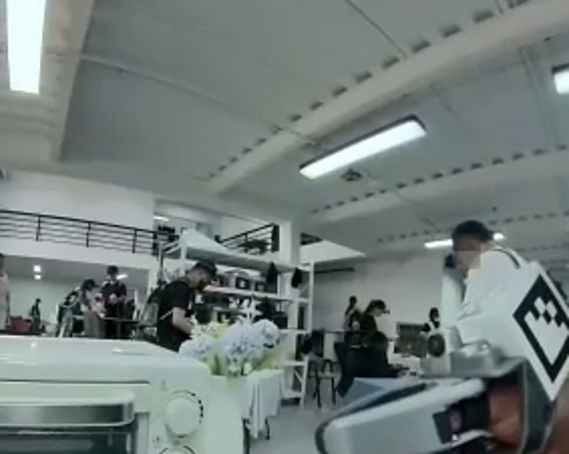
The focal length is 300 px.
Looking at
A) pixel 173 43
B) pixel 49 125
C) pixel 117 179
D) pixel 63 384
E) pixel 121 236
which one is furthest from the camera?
pixel 121 236

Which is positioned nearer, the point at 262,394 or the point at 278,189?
the point at 262,394

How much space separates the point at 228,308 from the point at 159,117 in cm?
222.1

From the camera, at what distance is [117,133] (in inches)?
112.67

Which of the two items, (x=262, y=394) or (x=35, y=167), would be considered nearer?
(x=262, y=394)

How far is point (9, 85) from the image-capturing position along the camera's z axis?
187.0cm

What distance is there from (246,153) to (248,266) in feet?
4.360

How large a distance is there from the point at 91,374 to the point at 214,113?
9.522ft

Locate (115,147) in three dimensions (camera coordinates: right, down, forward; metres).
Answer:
(-1.737, -0.968, 3.070)

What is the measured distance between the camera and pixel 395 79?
7.724ft

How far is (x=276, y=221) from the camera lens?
4805 millimetres

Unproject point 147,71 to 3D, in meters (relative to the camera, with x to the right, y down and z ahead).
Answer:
(-0.934, -1.260, 2.209)

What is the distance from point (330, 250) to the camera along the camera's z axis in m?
5.810

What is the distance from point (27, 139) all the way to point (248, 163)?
2.414 meters

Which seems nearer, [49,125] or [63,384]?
[63,384]

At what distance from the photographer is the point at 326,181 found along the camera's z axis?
429.0 cm

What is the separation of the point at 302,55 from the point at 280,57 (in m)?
0.155

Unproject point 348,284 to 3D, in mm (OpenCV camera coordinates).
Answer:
(1202, 1003, 5826)

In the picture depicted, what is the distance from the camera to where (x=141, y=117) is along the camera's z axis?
270.8 centimetres

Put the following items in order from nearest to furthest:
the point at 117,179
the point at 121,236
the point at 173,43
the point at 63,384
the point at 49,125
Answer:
the point at 63,384, the point at 173,43, the point at 49,125, the point at 117,179, the point at 121,236

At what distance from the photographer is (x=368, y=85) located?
2.516m

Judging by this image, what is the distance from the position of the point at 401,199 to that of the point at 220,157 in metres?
2.449

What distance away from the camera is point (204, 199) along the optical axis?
398.5 cm
